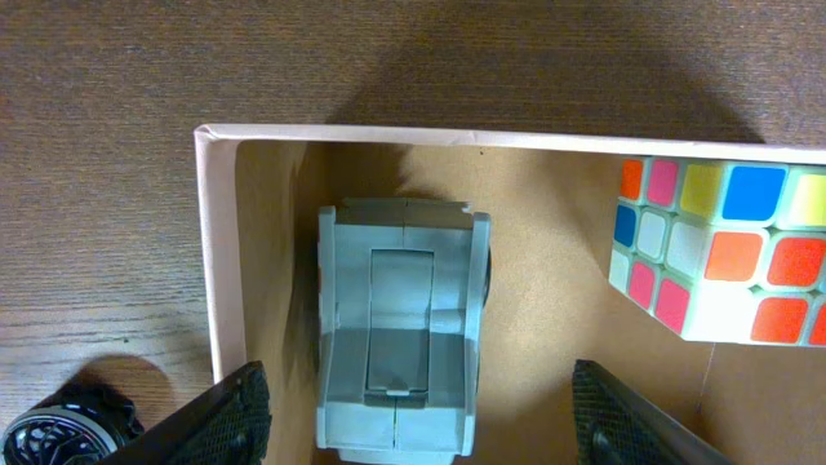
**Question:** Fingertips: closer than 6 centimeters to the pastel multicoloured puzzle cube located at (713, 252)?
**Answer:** no

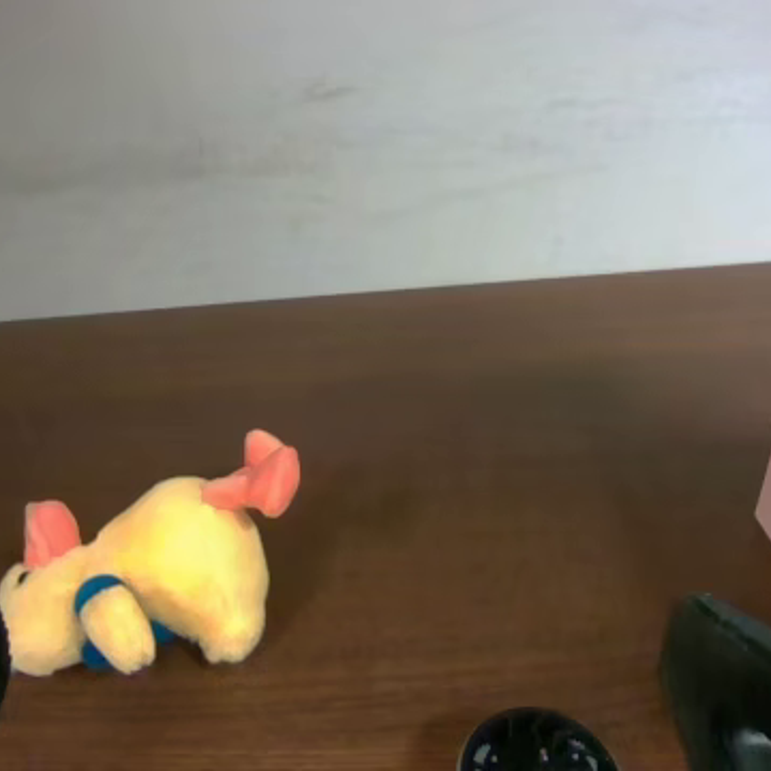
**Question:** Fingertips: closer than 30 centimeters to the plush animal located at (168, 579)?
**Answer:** yes

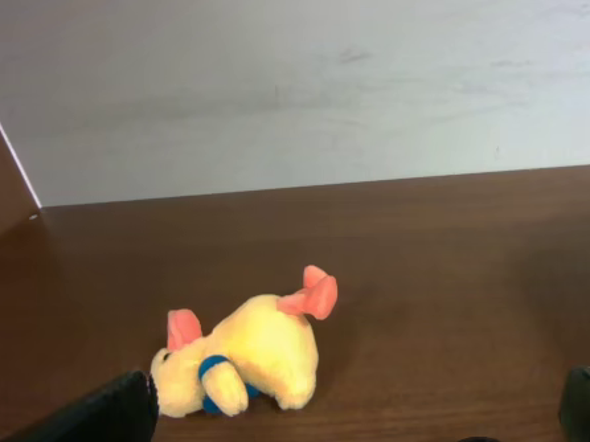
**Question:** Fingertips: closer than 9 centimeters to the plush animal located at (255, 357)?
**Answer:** no

